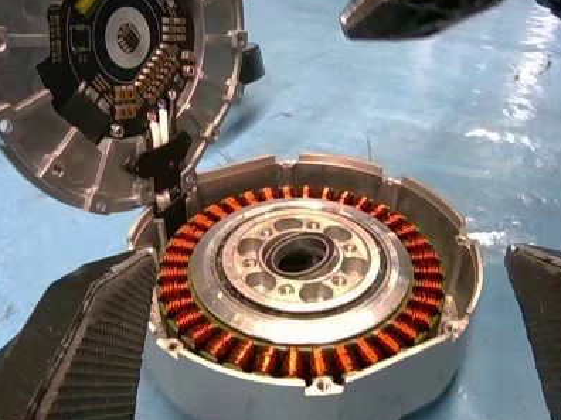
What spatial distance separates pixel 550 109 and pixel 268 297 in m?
0.255

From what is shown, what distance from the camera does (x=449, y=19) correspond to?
17.6 centimetres

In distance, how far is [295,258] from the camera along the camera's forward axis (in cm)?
15.3

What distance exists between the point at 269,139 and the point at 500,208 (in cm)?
12.0

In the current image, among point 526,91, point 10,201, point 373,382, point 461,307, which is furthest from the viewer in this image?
point 526,91

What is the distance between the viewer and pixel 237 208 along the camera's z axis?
0.166 metres

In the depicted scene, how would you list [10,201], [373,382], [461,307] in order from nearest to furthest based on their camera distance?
[373,382] → [461,307] → [10,201]

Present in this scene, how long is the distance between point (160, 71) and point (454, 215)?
9.2 centimetres

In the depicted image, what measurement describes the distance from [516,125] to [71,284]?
278 mm

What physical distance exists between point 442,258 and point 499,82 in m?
0.228

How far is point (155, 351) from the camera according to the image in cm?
13.3

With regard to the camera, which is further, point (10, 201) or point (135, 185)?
point (10, 201)

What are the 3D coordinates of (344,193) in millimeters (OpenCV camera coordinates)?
(20, -5, 175)

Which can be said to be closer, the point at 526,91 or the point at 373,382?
the point at 373,382

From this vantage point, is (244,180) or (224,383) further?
(244,180)

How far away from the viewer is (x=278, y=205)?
163 millimetres

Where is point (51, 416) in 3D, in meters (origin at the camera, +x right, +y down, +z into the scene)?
(-0.025, 0.023, 0.062)

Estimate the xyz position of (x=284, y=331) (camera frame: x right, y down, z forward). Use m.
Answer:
(0.001, 0.028, 0.128)

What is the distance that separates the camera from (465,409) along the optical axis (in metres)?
0.160

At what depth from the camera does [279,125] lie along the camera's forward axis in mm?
306

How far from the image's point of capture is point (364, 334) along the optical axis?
12.9cm

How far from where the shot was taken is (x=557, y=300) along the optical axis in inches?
3.45

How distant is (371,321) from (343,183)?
5.9 cm
